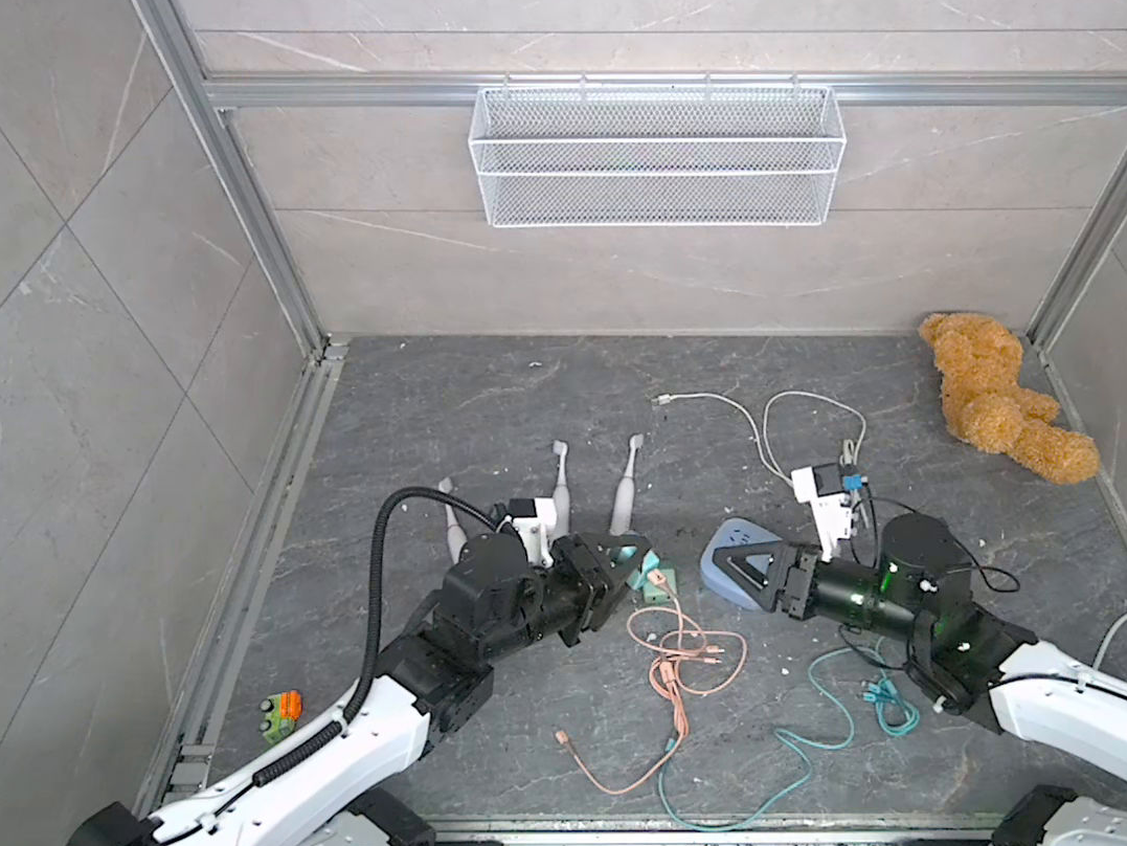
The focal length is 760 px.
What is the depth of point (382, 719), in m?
0.552
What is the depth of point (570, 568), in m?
0.701
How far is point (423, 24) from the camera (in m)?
0.892
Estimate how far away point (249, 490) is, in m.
1.097
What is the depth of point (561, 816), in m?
0.804
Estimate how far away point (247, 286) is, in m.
1.083
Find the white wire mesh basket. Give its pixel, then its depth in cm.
(533, 135), 93.9 cm
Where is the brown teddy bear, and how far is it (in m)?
(979, 361), 1.085 m
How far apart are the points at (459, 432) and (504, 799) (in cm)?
50.2
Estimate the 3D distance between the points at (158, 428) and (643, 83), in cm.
70.0
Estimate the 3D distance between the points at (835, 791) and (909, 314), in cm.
73.4
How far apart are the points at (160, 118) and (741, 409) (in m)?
0.821
